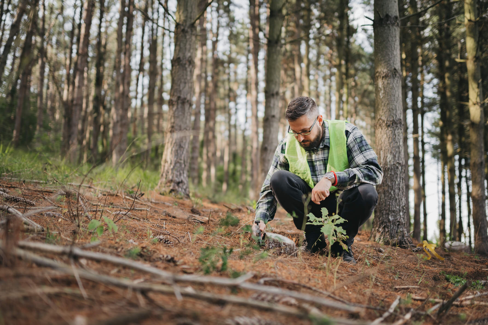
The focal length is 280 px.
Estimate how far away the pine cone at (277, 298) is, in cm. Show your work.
Endpoints: (251, 296), (298, 302)
Actual size ≈ 24.1 cm
Apparent size = sqrt((298 - 251)^2 + (302 - 296)^2) = 47 px
Distance = focal length * actual size / apparent size = 280 * 24.1 / 47 = 143.6 cm
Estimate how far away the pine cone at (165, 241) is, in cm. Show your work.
Endpoints: (154, 236), (173, 243)
Actual size ≈ 16.1 cm
Apparent size = sqrt((173 - 154)^2 + (243 - 236)^2) = 20 px
Distance = focal length * actual size / apparent size = 280 * 16.1 / 20 = 225.4 cm
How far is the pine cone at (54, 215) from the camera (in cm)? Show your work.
Endpoints: (43, 213), (62, 215)
Actual size ≈ 17.2 cm
Apparent size = sqrt((62 - 43)^2 + (215 - 213)^2) = 19 px
Distance = focal length * actual size / apparent size = 280 * 17.2 / 19 = 253.5 cm
